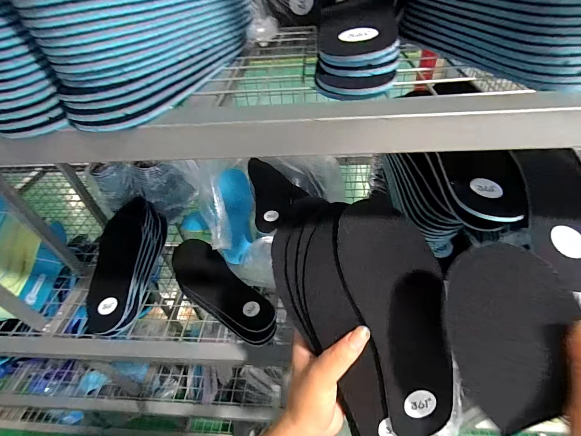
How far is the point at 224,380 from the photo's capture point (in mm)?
933

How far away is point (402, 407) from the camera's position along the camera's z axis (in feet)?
0.829

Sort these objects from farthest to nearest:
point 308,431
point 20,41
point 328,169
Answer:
point 328,169 > point 308,431 > point 20,41

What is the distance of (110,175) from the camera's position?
1.889 ft

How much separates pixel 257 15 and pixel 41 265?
572 millimetres

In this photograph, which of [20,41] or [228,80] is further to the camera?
[228,80]

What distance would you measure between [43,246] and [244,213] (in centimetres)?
38.3

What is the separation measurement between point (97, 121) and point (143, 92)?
33 mm

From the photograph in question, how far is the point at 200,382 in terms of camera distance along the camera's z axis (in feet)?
2.978

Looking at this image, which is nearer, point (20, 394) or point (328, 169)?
point (328, 169)

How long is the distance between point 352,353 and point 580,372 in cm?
13.7

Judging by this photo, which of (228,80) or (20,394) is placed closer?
(228,80)

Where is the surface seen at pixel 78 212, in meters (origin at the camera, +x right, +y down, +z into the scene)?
(-0.502, -0.013, 0.707)

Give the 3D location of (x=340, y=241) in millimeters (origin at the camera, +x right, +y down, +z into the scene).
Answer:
(44, 20, 260)

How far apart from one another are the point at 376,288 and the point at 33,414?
1411 millimetres

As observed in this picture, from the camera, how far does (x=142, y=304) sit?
20.08 inches

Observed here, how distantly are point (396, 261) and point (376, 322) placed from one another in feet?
0.177

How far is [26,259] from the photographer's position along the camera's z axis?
528mm

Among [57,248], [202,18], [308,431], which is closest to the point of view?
[202,18]

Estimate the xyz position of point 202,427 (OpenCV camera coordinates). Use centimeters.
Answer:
(-29.8, 71.0, 101.2)

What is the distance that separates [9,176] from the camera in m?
0.833

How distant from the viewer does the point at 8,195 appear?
17.70 inches

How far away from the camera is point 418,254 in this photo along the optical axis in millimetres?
251
